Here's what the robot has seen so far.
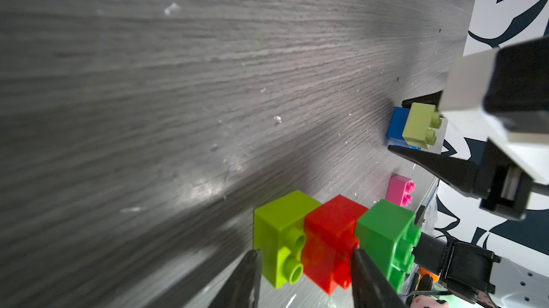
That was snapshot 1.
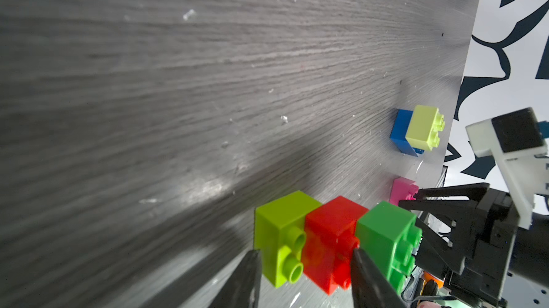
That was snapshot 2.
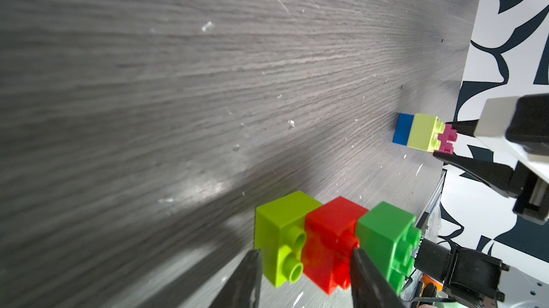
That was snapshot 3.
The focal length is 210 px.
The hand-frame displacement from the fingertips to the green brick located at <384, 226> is 3.8 cm right, 1.3 cm up and 0.7 cm forward.
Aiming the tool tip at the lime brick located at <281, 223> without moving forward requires 0.9 cm left and 1.9 cm up.
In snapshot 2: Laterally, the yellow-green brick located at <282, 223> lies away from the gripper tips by 0.8 cm left.
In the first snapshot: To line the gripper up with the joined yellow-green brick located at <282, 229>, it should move 0.8 cm left and 1.9 cm up.
